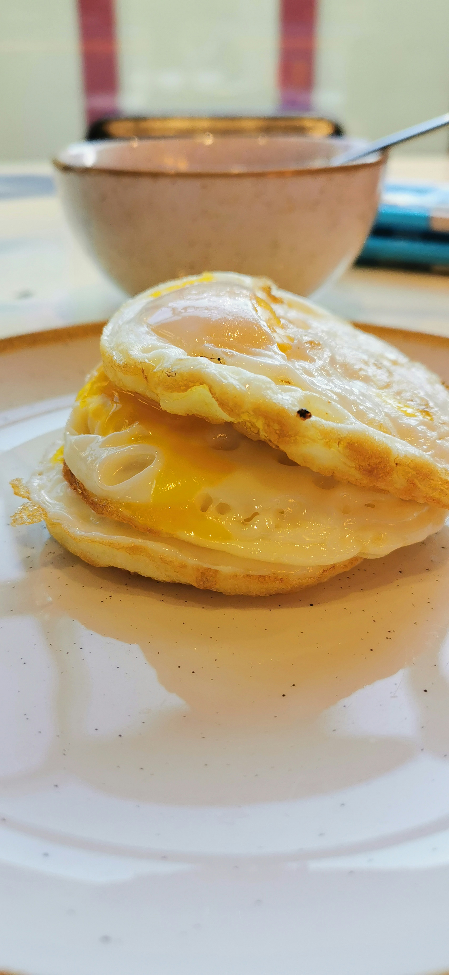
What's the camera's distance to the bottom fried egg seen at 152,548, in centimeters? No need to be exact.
approximately 28 centimeters

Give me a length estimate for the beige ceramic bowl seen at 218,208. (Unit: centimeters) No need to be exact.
approximately 12 centimeters

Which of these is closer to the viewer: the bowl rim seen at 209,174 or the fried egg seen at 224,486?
the fried egg

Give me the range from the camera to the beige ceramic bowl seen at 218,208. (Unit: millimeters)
approximately 422 millimeters

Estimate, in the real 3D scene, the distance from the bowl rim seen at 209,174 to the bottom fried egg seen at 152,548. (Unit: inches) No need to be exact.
approximately 7 inches

